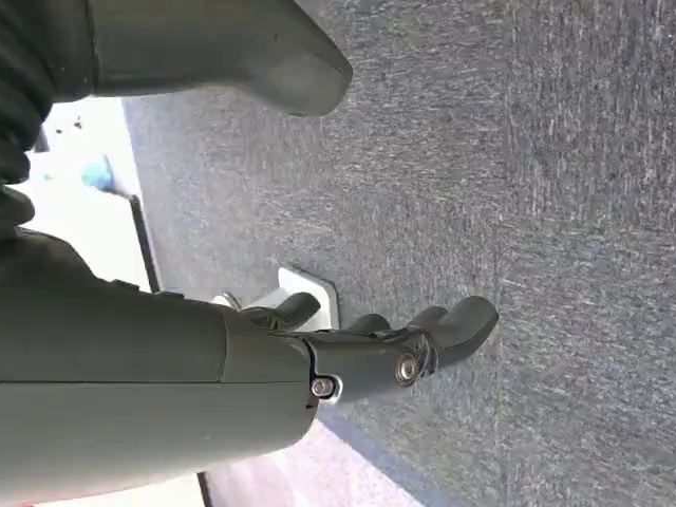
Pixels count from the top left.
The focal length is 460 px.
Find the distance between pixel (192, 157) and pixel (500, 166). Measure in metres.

About 1.393 metres apart.

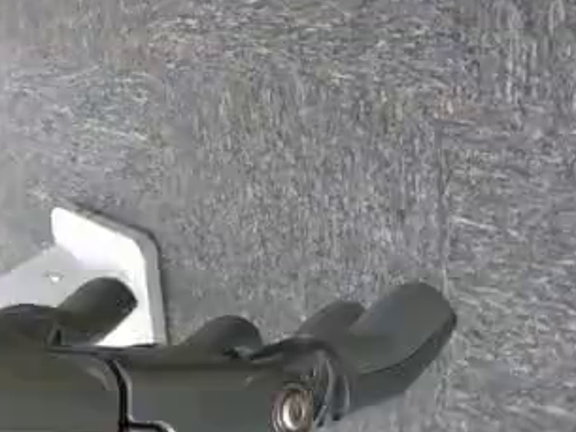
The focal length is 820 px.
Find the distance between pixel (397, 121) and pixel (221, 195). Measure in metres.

About 0.317 metres apart.

